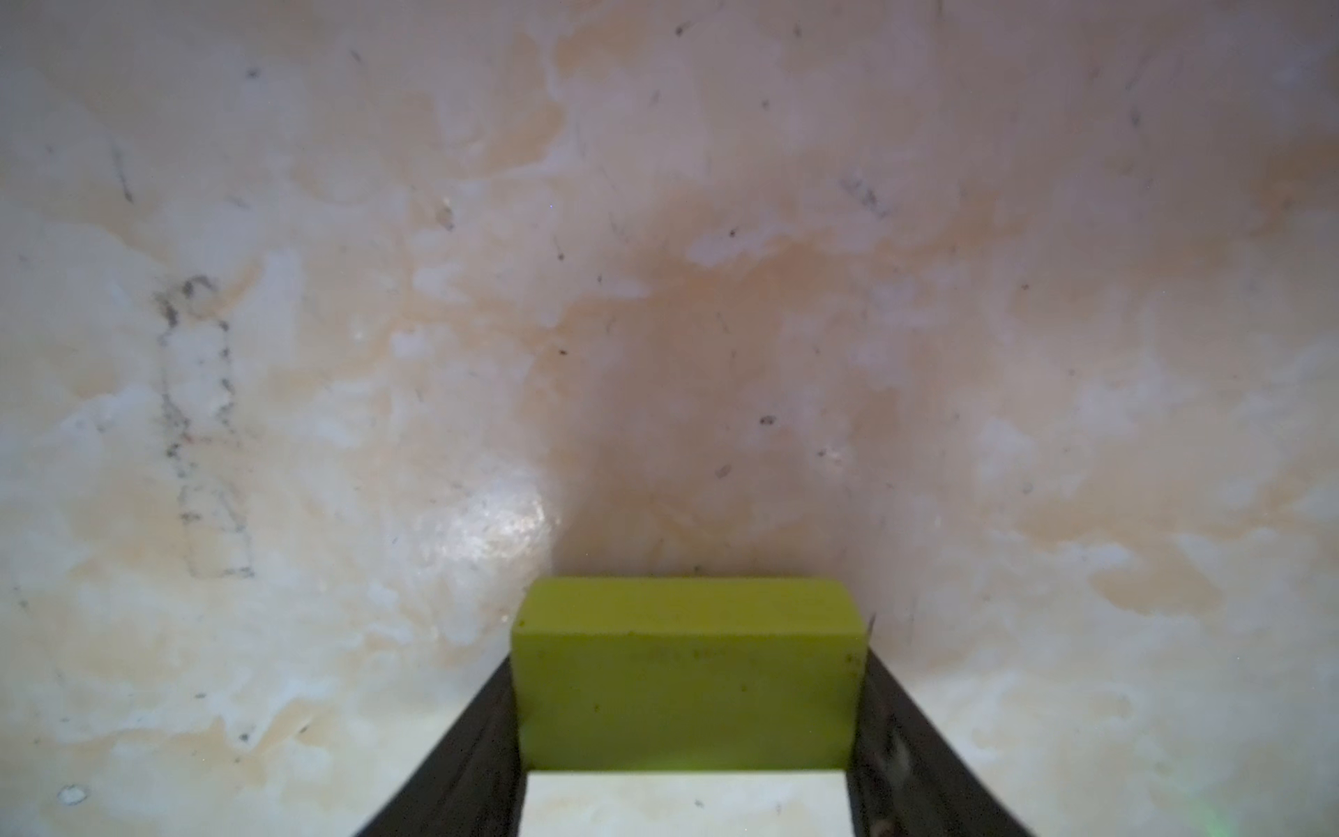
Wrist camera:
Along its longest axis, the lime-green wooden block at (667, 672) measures 6 cm.
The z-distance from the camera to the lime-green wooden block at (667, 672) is 8 cm.
